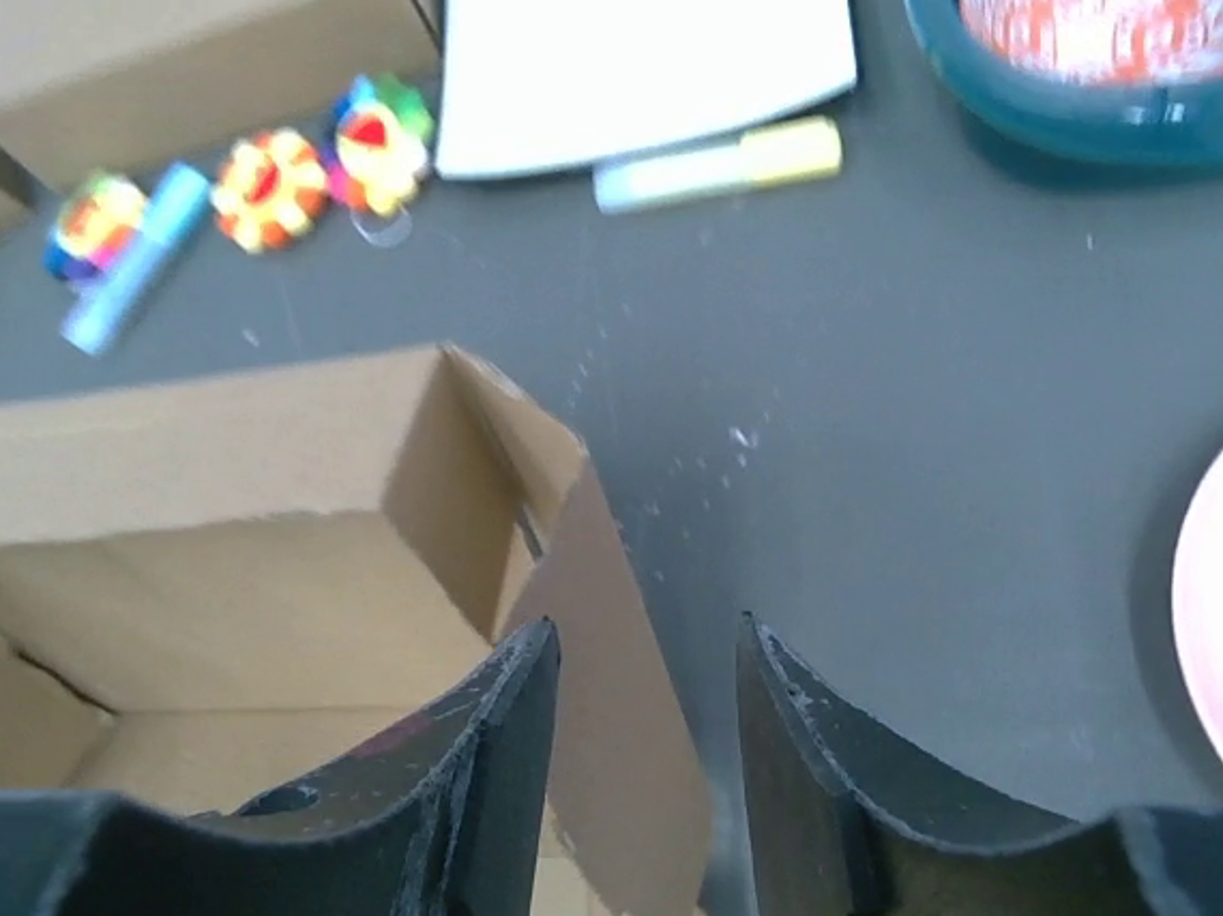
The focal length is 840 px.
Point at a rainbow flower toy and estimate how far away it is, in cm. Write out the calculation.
Position in the image: (97, 224)
Endpoints: (61, 277), (126, 179)
Apparent size = √((126 - 61)² + (277 - 179)²) = 118 px
True size ≈ 6.7 cm
Depth = focal length · true size / apparent size = 840 · 6.7 / 118 = 47.7 cm
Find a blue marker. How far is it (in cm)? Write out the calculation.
Position in the image: (179, 204)
Endpoints: (80, 346), (199, 174)
Apparent size = √((199 - 80)² + (346 - 174)²) = 209 px
True size ≈ 11.6 cm
Depth = focal length · true size / apparent size = 840 · 11.6 / 209 = 46.6 cm
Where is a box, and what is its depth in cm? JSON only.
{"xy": [93, 84], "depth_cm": 44.7}
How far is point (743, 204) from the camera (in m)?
0.401
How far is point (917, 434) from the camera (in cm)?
35.1
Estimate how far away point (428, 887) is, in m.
0.065
